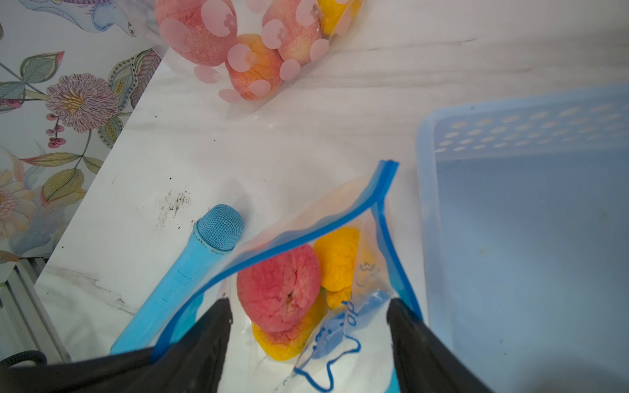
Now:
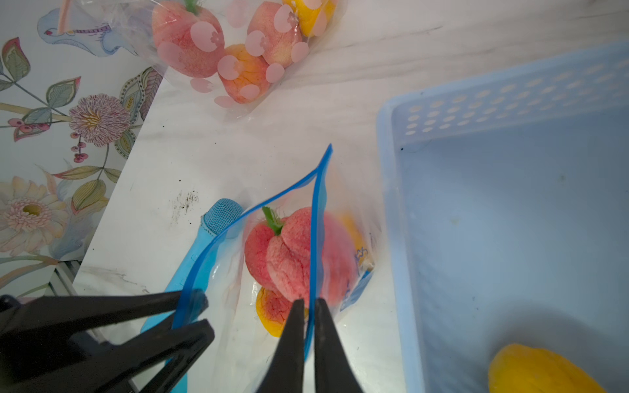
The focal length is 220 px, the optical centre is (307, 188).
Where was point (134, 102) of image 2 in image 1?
[124, 87]
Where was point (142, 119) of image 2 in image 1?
[133, 106]
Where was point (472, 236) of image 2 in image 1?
[502, 271]
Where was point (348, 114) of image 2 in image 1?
[367, 122]
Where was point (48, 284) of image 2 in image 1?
[5, 283]
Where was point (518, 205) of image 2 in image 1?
[555, 241]
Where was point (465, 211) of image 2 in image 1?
[495, 242]
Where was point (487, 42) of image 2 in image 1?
[524, 61]
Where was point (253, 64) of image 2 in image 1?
[267, 58]
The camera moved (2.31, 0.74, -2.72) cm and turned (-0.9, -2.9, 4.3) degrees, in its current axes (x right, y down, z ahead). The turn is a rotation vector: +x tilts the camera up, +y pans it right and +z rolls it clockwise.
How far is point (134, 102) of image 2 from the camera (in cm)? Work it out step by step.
Match in image 1: (124, 87)
Lens distortion: small, but non-square pixels can throw off triangulation
Depth by eye: about 43.6 cm
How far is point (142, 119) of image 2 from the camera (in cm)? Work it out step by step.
Match in image 1: (133, 106)
Lens distortion: small
Corrected for the turn = (133, 106) rotated by (0.9, 2.9, -4.3) degrees = (144, 118)
Shift in x = 144 - 142 = 2 px, too small to triangulate
Depth by eye: about 46.0 cm
